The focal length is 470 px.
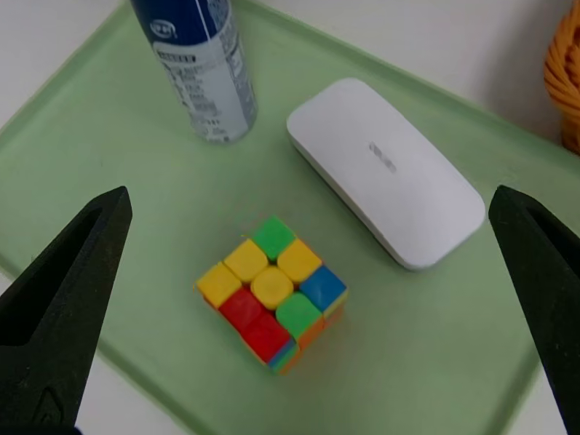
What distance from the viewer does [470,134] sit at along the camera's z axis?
0.322 metres

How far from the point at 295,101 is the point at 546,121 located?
0.170 meters

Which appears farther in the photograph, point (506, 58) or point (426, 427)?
point (506, 58)

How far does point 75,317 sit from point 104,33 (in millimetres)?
352

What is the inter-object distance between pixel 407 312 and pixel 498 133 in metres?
0.136

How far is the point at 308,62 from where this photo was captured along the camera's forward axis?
1.159 feet

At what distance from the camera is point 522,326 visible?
0.275m

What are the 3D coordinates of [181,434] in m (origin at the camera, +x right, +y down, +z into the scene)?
(-0.062, 0.125, 0.266)

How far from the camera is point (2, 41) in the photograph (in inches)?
15.29

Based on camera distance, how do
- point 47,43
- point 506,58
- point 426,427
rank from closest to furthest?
point 426,427
point 506,58
point 47,43

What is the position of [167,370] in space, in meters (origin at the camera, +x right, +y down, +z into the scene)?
(-0.074, 0.092, 0.277)

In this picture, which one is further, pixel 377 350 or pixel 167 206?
pixel 167 206

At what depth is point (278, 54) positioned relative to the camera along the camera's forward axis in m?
0.358

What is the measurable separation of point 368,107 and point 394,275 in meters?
0.106

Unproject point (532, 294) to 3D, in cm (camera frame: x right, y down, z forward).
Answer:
(5.1, 1.6, 10.2)

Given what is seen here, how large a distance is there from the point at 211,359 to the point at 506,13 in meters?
0.327

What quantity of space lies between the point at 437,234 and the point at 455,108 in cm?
10.4

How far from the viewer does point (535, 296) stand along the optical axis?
0.330 feet

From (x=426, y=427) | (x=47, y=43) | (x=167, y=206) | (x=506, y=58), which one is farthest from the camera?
(x=47, y=43)

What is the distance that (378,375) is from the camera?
270mm

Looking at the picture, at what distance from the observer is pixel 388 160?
0.931 ft

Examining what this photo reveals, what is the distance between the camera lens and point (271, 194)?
0.316 m

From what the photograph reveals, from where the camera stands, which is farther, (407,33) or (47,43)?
(47,43)
